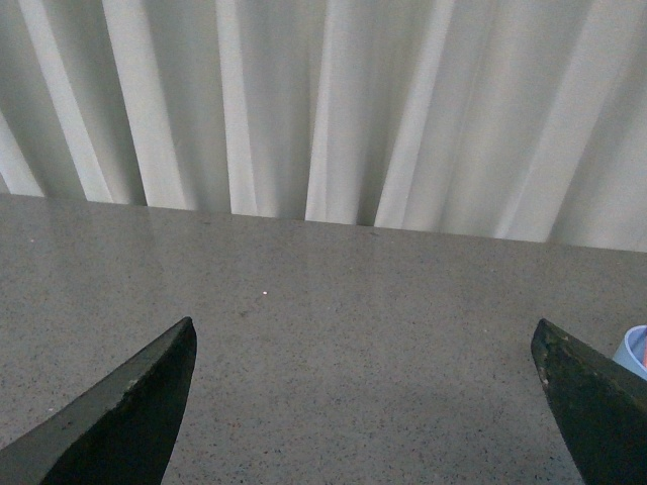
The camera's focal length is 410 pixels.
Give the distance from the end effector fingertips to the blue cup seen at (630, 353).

33.6 cm

